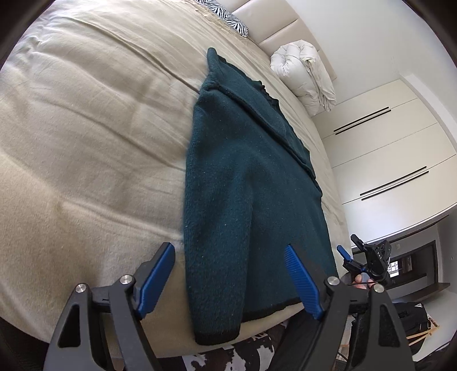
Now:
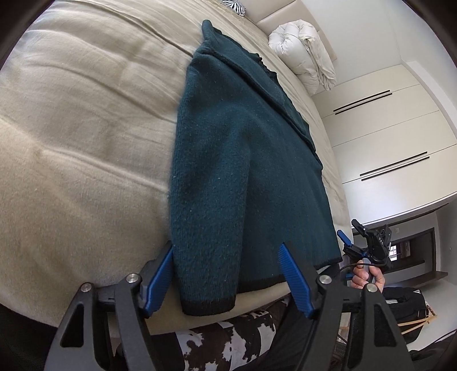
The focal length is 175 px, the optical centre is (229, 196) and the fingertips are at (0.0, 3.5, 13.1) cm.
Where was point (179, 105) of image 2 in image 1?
[188, 152]
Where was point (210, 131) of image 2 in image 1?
[216, 178]
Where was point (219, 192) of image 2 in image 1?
[226, 238]
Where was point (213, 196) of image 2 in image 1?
[221, 241]
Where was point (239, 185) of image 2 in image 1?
[243, 229]
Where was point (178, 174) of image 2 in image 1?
[190, 223]
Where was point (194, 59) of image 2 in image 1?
[200, 97]
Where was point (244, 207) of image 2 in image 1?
[247, 250]
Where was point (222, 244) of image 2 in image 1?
[230, 285]
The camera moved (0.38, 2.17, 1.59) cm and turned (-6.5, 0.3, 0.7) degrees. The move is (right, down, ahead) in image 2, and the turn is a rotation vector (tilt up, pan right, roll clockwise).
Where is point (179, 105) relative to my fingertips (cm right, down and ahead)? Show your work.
Match in image 1: (188, 152)
Lens distortion: too large to triangulate
Estimated depth ≈ 13.8 cm
Right of the camera ≈ -4.5 cm
Down from the camera ≈ -8.2 cm
Offset = (right, down, depth) - fingertips = (-4.5, -8.2, 13.8) - (0.0, 3.5, 13.1) = (-4.5, -11.7, 0.7) cm
Would closing now pinch that exact spot? no
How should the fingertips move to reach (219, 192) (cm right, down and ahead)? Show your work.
Match in image 1: (226, 238)
Lens distortion: small
Without the rotation = (226, 238) rotated by (6.5, -0.3, -0.7) degrees = (226, 218)
Disparity in y = 218 - 192 = 26 px
Pixels from centre = 218 - 196 = 22 px
Depth = (focal length × move down - pixels from centre × move ahead) / disparity = (175 × 2.17 - 22 × 1.59) / 26 = (379.75 - 34.98) / 26 = 344.77 / 26 = 13.3 cm
Right of the camera = (x - centre x) × depth / focal length = (219 - 229) × 13.3 / 175 = -0.8 cm
Down from the camera = (y - centre y) × depth / focal length = (192 - 196) × 13.3 / 175 = -0.3 cm
Offset = (right, down, depth) - fingertips = (-0.8, -0.3, 13.3) - (0.0, 3.5, 13.1) = (-0.8, -3.8, 0.2) cm
Would closing now pinch that exact spot? no
